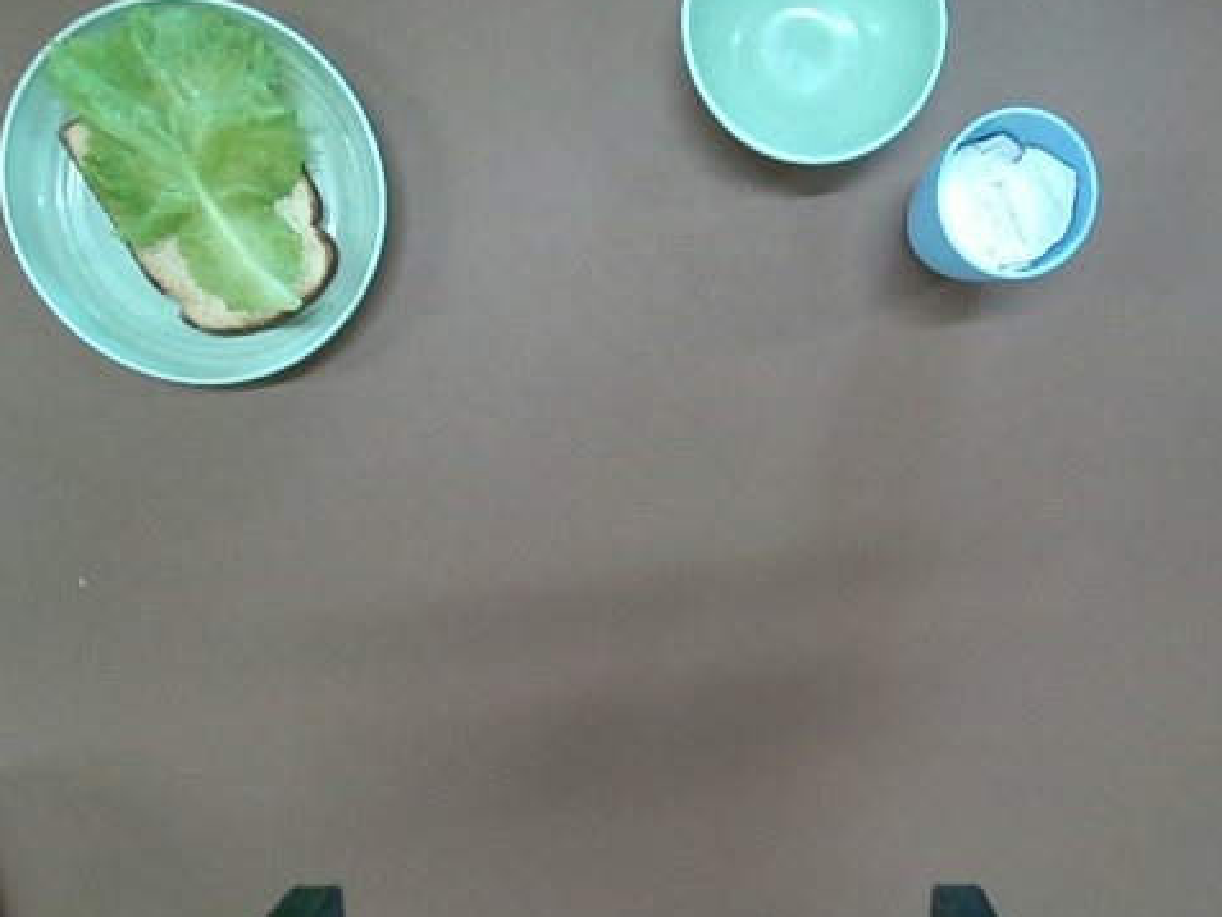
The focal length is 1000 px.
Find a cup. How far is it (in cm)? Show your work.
Location: (1038, 129)
Edge pixels: (1002, 108), (1002, 280)
Size in the image = 280 − 108 = 172 px
True size ≈ 8.1 cm
Distance from the camera = focal length × true size ÷ size in the image = 1000 × 8.1 ÷ 172 = 47.1 cm
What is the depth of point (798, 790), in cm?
61.7
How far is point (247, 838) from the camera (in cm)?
60.5
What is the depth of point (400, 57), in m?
0.54
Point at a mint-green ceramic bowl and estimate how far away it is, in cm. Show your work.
Location: (810, 1)
Edge pixels: (682, 34), (946, 34)
Size in the image = 946 − 682 = 264 px
True size ≈ 13.4 cm
Distance from the camera = focal length × true size ÷ size in the image = 1000 × 13.4 ÷ 264 = 50.8 cm
